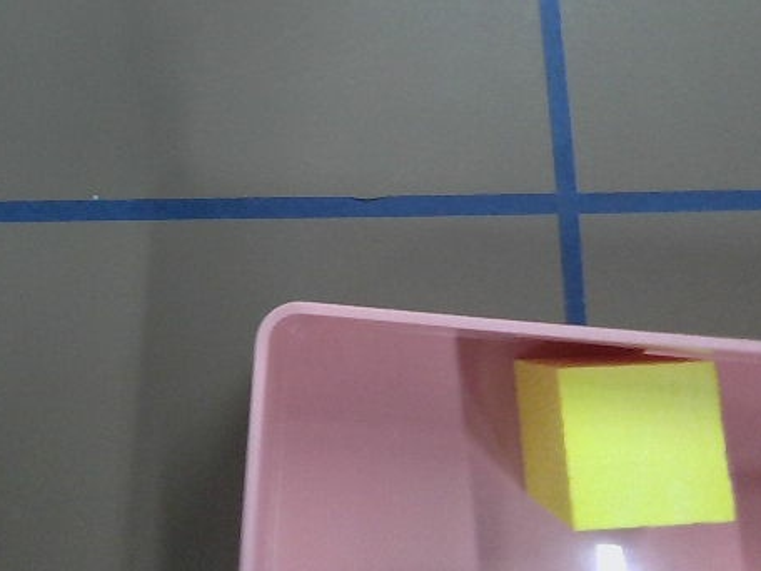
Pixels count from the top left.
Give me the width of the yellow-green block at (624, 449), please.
0.081 metres.
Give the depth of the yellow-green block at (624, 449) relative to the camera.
0.299 metres.
